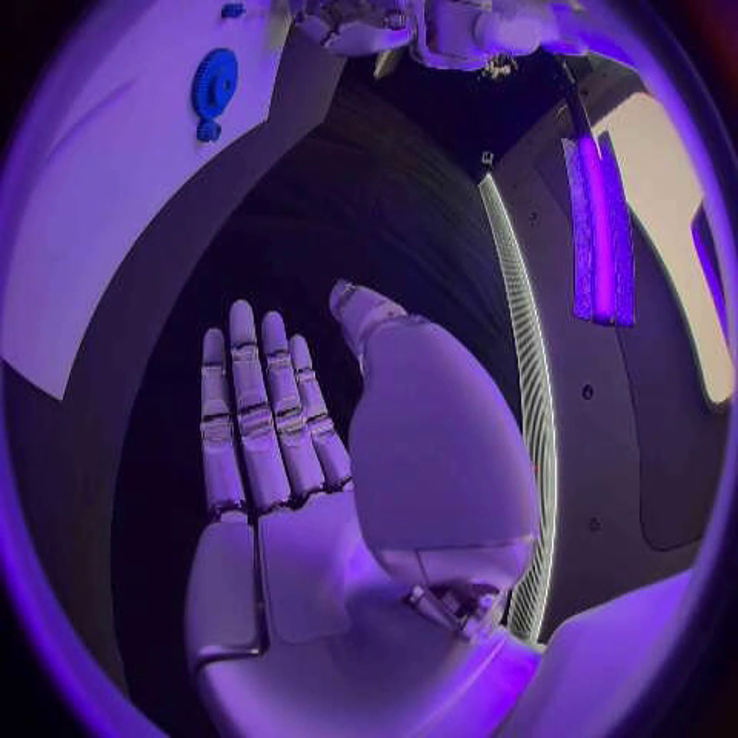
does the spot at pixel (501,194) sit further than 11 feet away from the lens no
